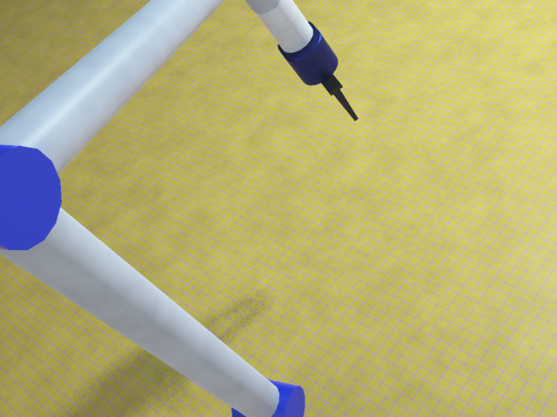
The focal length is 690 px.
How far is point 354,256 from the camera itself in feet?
3.818

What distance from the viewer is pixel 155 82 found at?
171.8 centimetres

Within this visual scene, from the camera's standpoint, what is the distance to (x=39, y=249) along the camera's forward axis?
0.456 m

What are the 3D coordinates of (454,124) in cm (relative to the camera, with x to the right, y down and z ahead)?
(33.9, -16.1, 131.8)

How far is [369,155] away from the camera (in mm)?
1323

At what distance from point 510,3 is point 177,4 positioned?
1.120 meters

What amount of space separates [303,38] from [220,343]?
1.394 feet

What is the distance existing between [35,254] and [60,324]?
84.0cm

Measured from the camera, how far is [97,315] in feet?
1.778

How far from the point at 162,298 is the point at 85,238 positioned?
115 mm

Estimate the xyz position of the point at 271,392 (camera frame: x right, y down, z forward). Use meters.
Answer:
(-0.009, 0.214, 0.797)

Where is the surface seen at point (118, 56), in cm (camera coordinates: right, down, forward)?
(-12.8, -12.2, 55.0)

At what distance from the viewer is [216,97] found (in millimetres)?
1600

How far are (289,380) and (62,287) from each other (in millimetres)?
602

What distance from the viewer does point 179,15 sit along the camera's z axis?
0.636 metres

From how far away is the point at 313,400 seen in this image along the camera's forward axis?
1.001 metres

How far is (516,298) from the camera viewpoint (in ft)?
3.361
